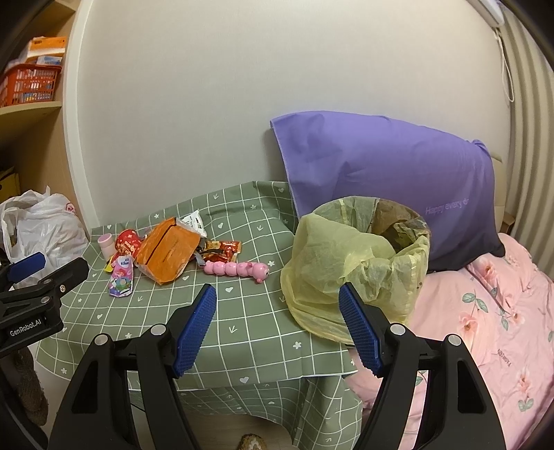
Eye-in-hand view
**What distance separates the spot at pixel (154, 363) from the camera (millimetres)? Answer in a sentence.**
Measured from the camera, the spot at pixel (154, 363) is 56 mm away.

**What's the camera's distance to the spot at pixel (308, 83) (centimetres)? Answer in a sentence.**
The distance from the camera to the spot at pixel (308, 83) is 48.0 cm.

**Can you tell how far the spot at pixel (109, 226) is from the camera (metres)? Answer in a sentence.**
From where the picture was taken, the spot at pixel (109, 226) is about 0.519 m away.

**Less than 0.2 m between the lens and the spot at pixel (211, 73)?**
no

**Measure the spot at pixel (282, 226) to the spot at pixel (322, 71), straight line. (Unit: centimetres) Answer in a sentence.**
The segment joining the spot at pixel (282, 226) and the spot at pixel (322, 71) has a length of 45.5 cm.

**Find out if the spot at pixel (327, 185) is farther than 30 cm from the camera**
yes

